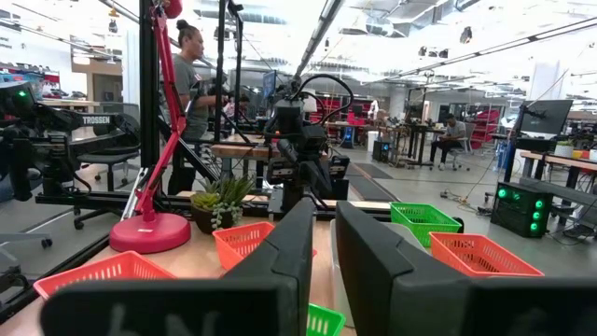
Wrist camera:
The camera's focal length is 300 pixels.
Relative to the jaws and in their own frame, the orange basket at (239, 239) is 11.2 centimeters left, 23.9 centimeters down and 34.1 centimeters forward.
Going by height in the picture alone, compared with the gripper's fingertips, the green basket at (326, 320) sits lower.
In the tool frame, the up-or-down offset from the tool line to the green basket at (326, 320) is 21.2 centimeters down.
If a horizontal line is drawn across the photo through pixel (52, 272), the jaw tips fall above it.
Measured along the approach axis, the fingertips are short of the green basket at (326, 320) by 14.8 centimeters.
